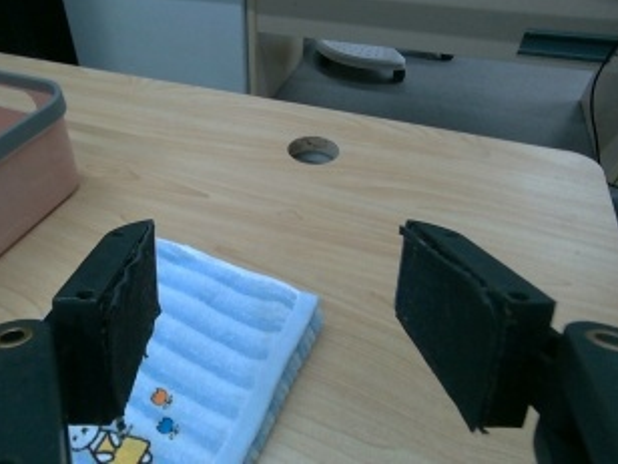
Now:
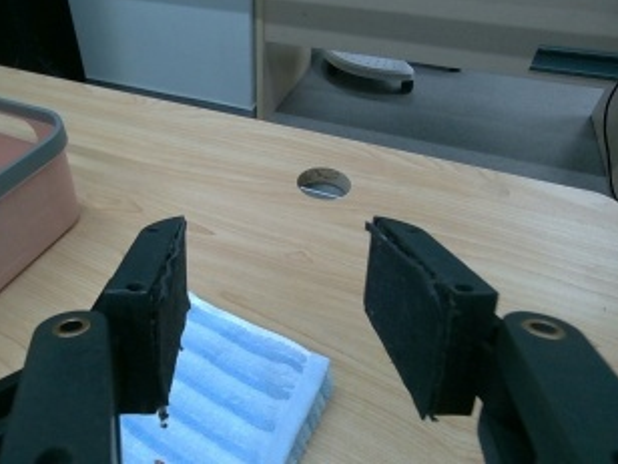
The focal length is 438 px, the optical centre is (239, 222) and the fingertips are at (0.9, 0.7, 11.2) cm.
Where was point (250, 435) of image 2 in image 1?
[244, 364]
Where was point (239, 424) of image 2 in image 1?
[234, 356]
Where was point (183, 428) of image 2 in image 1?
[182, 360]
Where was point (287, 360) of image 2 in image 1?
[279, 298]
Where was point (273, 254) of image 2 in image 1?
[265, 212]
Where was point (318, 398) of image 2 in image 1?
[307, 331]
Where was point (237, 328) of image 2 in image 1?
[232, 273]
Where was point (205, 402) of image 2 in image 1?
[202, 338]
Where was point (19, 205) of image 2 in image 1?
[21, 168]
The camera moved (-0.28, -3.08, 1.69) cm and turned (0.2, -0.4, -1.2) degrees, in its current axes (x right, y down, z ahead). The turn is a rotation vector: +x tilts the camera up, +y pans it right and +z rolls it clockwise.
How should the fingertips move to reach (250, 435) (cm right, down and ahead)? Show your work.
Same point in image 1: (244, 364)
Lens distortion: small
Corrected for the turn = (244, 364) rotated by (-0.2, 0.4, 1.2) degrees = (244, 366)
Disparity in y = 366 - 435 = -69 px
Pixels from centre = 366 - 222 = 144 px
Depth = (focal length * move down - pixels from centre * move ahead) / disparity = (438 * (-3.08) - 144 * 1.69) / (-69) = (-1349.04 - 243.36) / (-69) = -1592.4 / (-69) = 23.1 cm
Right of the camera = (x - centre x) * depth / focal length = (250 - 239) * 23.1 / 438 = 0.6 cm
Down from the camera = (y - centre y) * depth / focal length = (435 - 222) * 23.1 / 438 = 11.2 cm
From the fingertips = (right, down, depth) - fingertips = (0.6, 11.2, 23.1) - (0.9, 0.7, 11.2) = (-0.3, 10.5, 11.9) cm
Would closing now pinch that exact spot? no
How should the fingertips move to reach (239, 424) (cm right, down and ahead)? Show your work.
Same point in image 1: (234, 356)
Lens distortion: small
Corrected for the turn = (234, 356) rotated by (-0.2, 0.4, 1.2) degrees = (234, 358)
Disparity in y = 358 - 424 = -66 px
Pixels from centre = 358 - 222 = 136 px
Depth = (focal length * move down - pixels from centre * move ahead) / disparity = (438 * (-3.08) - 136 * 1.69) / (-66) = (-1349.04 - 229.84) / (-66) = -1578.88 / (-66) = 23.9 cm
Right of the camera = (x - centre x) * depth / focal length = (239 - 239) * 23.9 / 438 = 0.0 cm
Down from the camera = (y - centre y) * depth / focal length = (424 - 222) * 23.9 / 438 = 11.0 cm
From the fingertips = (right, down, depth) - fingertips = (0.0, 11.0, 23.9) - (0.9, 0.7, 11.2) = (-0.9, 10.3, 12.7) cm
Would closing now pinch that exact spot? no
